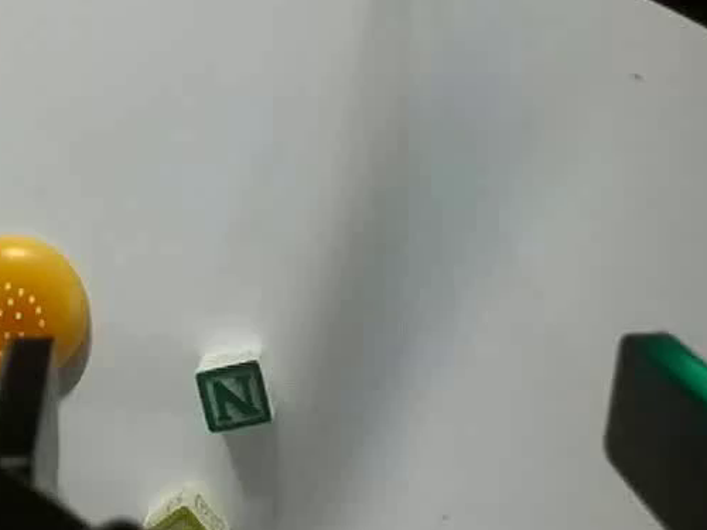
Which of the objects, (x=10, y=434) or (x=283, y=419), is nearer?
(x=10, y=434)

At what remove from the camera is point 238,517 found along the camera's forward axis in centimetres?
50.6

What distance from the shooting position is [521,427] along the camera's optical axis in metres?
0.50

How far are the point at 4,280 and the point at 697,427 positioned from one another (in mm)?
381

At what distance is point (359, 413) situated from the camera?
49.7 cm

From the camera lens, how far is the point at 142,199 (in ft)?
1.57

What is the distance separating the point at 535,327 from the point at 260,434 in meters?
0.14

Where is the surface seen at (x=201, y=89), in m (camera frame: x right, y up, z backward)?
(-0.069, 0.081, -0.471)

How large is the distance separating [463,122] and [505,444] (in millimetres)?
149

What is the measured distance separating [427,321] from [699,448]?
0.34 m

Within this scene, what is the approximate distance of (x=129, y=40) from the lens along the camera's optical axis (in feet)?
1.53

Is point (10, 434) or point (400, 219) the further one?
point (400, 219)

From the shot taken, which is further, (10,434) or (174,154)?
(174,154)

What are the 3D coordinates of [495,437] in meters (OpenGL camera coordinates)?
(0.063, -0.079, -0.499)

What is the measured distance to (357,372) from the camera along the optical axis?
493mm

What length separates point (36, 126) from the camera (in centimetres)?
47.3

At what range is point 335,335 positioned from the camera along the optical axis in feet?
1.61

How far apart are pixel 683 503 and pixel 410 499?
14.27 inches

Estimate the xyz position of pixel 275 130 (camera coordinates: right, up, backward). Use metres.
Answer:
(-0.036, 0.061, -0.474)

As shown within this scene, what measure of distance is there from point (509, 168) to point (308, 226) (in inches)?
3.57

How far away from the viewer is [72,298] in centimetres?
47.2

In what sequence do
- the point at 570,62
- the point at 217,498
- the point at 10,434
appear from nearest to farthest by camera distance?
the point at 10,434, the point at 570,62, the point at 217,498

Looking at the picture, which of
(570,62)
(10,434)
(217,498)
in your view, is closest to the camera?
(10,434)
